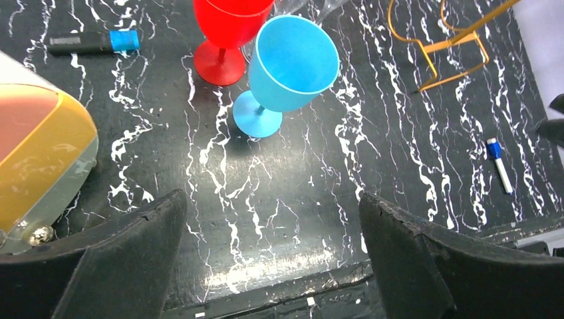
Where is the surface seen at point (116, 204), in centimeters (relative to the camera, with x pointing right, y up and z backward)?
(-19.6, -5.2, -35.0)

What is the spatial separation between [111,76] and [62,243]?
363 mm

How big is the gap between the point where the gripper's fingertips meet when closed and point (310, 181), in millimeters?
288

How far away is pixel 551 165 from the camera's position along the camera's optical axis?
60.5 cm

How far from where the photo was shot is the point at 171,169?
37.7 centimetres

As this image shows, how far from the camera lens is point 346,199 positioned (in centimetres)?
44.5

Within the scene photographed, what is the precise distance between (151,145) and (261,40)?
0.199m

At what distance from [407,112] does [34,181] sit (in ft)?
1.725

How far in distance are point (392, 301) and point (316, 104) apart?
0.382 metres

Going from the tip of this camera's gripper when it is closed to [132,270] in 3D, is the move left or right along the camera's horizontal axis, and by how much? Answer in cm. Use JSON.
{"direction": "left", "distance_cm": 4.5}

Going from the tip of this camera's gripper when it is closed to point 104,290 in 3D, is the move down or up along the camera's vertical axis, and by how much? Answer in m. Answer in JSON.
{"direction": "down", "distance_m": 0.018}

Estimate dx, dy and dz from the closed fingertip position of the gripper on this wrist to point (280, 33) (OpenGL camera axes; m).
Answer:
(0.006, 0.152, -0.149)

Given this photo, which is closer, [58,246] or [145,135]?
[58,246]

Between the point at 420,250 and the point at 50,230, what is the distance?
1.073 feet

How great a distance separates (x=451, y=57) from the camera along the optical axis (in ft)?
1.891

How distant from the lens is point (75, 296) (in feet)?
0.219

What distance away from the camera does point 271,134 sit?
16.75 inches

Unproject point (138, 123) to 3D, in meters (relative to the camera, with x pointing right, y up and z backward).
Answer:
(-0.182, 0.050, -0.375)

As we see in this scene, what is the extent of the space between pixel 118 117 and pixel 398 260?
0.376 m

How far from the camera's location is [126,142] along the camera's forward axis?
0.366 m

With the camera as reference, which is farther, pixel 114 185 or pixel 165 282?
pixel 114 185

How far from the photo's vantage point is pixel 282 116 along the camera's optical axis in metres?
0.439

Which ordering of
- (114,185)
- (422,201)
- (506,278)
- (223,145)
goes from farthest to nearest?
(422,201), (223,145), (114,185), (506,278)

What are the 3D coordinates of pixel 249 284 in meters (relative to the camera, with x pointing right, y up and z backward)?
(-0.036, -0.161, -0.379)

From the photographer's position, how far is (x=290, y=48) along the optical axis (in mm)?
319

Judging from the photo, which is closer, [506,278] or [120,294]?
[506,278]

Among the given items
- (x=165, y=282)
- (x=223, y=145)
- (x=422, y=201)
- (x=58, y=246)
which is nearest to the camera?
(x=58, y=246)
